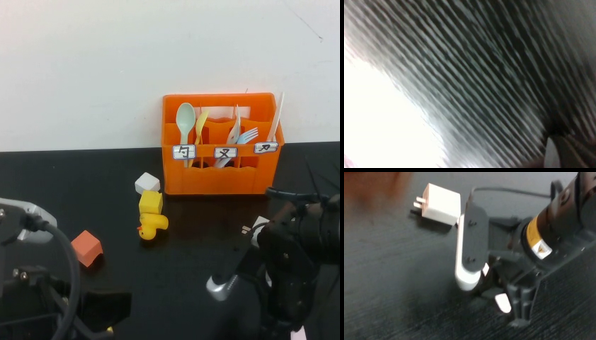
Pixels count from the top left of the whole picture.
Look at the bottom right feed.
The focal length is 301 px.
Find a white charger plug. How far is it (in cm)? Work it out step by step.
Pixel: (438, 204)
Edge pixels: (433, 220), (444, 188)
Apparent span = √((444 - 433)² + (220 - 188)²) = 34 px
Actual span ≈ 5.1 cm
Distance = focal length × actual span / apparent span = 301 × 5.1 / 34 = 45.1 cm
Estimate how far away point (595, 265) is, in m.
0.612
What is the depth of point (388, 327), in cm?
36.3
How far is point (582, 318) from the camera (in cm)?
52.9
